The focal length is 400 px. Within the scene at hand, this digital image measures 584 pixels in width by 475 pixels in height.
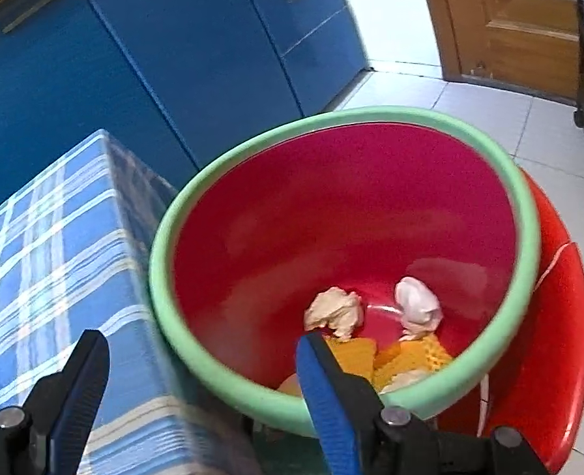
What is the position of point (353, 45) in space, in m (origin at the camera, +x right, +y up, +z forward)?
(0.237, 0.648, 1.254)

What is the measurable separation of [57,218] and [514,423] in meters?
0.42

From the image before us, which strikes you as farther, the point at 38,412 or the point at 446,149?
the point at 446,149

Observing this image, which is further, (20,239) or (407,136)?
(20,239)

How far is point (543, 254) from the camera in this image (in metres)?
0.23

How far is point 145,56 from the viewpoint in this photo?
750 mm

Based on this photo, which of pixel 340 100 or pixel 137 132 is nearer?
pixel 137 132

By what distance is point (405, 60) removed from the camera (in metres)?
1.24

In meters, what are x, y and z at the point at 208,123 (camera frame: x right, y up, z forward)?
(-0.197, 0.278, 0.931)

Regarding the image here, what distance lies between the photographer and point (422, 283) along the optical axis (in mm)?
409

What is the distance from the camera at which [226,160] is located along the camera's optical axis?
0.31 meters

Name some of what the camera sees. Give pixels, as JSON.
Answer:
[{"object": "red stool", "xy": [565, 325]}]

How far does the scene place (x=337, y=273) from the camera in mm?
448

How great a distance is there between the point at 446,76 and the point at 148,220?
1160 mm

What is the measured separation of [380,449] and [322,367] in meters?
0.03

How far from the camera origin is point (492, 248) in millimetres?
271

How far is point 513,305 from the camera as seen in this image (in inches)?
6.97

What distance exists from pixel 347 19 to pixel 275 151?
3.618 feet
